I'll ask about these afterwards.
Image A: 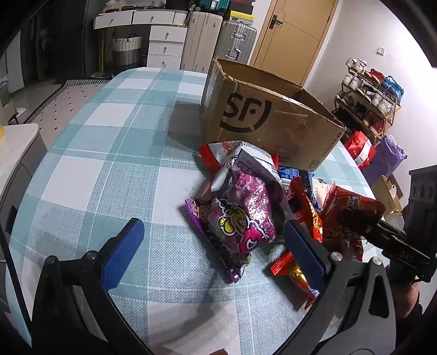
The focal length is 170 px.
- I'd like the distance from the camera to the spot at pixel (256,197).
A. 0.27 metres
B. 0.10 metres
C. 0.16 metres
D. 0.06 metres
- C
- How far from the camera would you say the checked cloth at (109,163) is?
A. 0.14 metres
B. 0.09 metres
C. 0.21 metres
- C
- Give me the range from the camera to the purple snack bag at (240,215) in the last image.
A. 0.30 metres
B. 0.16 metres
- B
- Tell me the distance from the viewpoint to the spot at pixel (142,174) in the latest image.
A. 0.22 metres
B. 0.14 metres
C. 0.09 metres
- A
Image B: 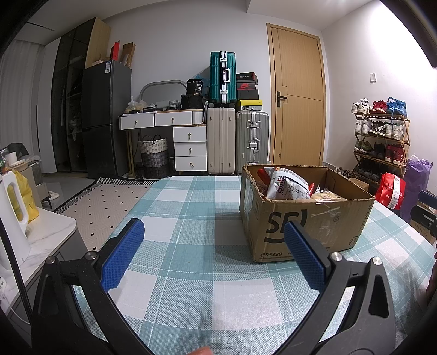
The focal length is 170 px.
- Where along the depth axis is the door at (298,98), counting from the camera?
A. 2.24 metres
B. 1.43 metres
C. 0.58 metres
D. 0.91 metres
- A
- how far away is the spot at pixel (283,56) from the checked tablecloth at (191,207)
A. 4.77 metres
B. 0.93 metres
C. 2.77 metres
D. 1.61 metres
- C
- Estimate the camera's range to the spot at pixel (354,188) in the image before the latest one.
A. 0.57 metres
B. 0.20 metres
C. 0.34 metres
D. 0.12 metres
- C
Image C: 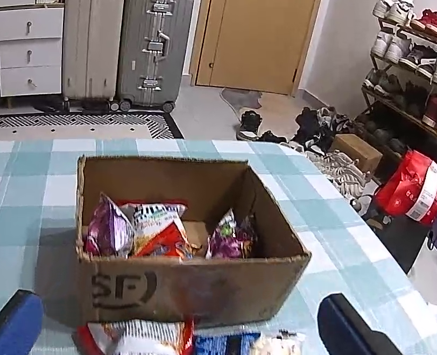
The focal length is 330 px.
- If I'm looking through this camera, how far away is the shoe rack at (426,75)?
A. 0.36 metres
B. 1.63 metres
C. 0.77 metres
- B
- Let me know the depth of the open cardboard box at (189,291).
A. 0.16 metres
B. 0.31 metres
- B
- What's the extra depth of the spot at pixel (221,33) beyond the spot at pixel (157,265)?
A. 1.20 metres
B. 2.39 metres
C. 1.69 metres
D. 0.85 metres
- B
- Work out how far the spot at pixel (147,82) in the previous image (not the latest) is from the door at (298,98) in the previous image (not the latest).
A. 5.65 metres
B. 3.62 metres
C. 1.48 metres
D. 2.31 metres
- D
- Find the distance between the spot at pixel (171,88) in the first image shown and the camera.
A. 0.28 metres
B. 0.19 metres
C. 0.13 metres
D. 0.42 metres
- D
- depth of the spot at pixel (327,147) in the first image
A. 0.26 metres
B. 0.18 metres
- A
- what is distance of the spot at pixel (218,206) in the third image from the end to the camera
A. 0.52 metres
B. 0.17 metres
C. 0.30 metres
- B
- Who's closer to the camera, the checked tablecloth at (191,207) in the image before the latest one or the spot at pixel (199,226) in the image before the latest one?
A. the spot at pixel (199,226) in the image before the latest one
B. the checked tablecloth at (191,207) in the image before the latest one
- A
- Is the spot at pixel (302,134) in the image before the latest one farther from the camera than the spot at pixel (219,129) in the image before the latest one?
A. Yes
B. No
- A
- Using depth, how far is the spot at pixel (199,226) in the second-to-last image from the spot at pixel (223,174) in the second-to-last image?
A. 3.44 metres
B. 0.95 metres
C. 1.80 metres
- C
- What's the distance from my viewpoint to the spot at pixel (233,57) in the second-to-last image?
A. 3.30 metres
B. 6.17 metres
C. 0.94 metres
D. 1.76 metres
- D
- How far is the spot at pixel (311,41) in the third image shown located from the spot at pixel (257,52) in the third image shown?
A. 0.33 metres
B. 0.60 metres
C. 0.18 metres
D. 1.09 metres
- B
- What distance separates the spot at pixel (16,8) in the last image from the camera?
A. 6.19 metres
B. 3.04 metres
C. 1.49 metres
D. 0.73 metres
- C
